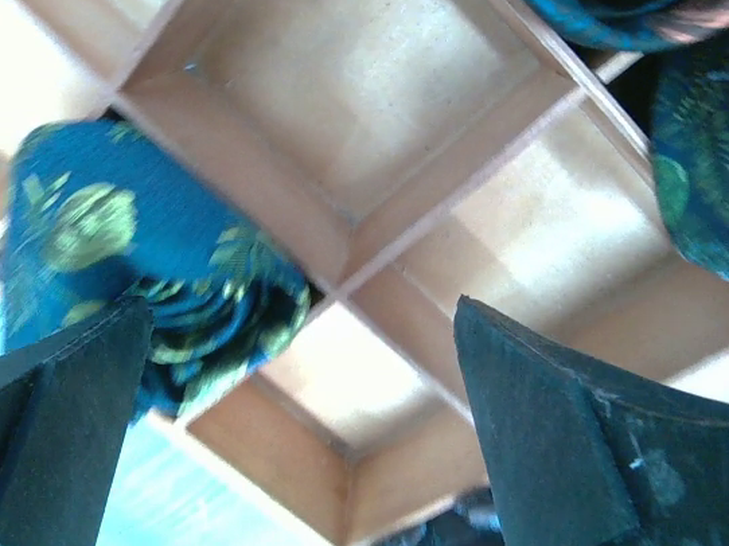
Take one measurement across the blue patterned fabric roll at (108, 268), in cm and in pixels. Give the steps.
Physical size: about 7.6 cm
Edges: (8, 189), (237, 370)
Size in pixels = sqrt((237 - 8)^2 + (370 - 189)^2) = 292 px
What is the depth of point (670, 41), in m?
0.100
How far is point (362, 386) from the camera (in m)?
0.221
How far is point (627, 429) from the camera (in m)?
0.070
